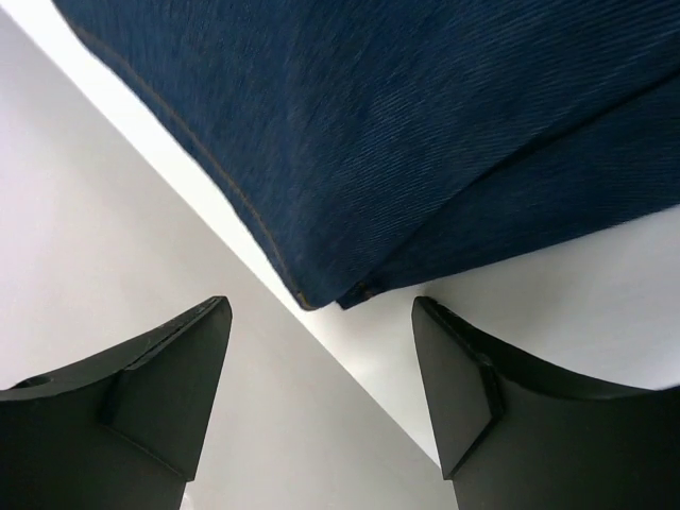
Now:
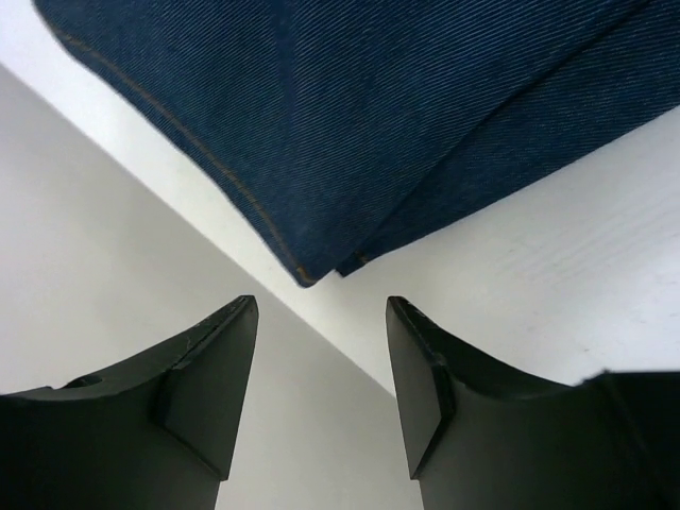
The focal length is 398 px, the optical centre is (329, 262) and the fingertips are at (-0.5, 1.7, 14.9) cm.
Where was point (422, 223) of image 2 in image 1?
[430, 265]
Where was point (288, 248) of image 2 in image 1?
[289, 271]
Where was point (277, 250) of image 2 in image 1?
[279, 271]
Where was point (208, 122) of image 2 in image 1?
[214, 131]
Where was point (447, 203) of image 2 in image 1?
[460, 249]
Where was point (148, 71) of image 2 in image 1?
[156, 72]
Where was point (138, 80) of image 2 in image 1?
[148, 79]
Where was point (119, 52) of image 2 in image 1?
[130, 49]
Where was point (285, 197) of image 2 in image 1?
[287, 218]
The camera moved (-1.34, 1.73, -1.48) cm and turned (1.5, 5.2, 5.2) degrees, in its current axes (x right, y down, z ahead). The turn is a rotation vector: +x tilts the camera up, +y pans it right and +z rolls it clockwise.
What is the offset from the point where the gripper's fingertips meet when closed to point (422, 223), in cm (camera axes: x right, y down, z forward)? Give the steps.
Same point in image 1: (430, 265)
Lens distortion: small
Without the rotation = (430, 265) rotated by (-1.5, -5.2, -5.2) degrees = (393, 268)
Parallax in y = 268 - 223 = 45 px
Pixels from centre = 268 - 262 = 6 px
Depth = (focal length × move down - pixels from centre × move ahead) / parallax = (398 × 1.73 - 6 × (-1.48)) / 45 = (688.54 - (-8.88)) / 45 = 697.42 / 45 = 15.5 cm
Right of the camera = (x - centre x) × depth / focal length = (422 - 329) × 15.5 / 398 = 3.6 cm
Down from the camera = (y - centre y) × depth / focal length = (223 - 262) × 15.5 / 398 = -1.5 cm
Offset = (right, down, depth) - fingertips = (3.6, -1.5, 15.5) - (-0.5, 1.7, 14.9) = (4.1, -3.2, 0.6) cm
Would closing now pinch that exact spot? no
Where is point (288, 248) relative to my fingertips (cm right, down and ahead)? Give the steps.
Same point in image 1: (289, 271)
Lens distortion: small
Without the rotation = (289, 271) rotated by (-1.5, -5.2, -5.2) degrees = (254, 287)
Parallax in y = 287 - 248 = 39 px
Pixels from centre = 287 - 262 = 25 px
Depth = (focal length × move down - pixels from centre × move ahead) / parallax = (398 × 1.73 - 25 × (-1.48)) / 39 = (688.54 - (-37)) / 39 = 725.54 / 39 = 18.6 cm
Right of the camera = (x - centre x) × depth / focal length = (288 - 329) × 18.6 / 398 = -1.9 cm
Down from the camera = (y - centre y) × depth / focal length = (248 - 262) × 18.6 / 398 = -0.7 cm
Offset = (right, down, depth) - fingertips = (-1.9, -0.7, 18.6) - (-0.5, 1.7, 14.9) = (-1.4, -2.4, 3.7) cm
Would closing now pinch that exact spot? no
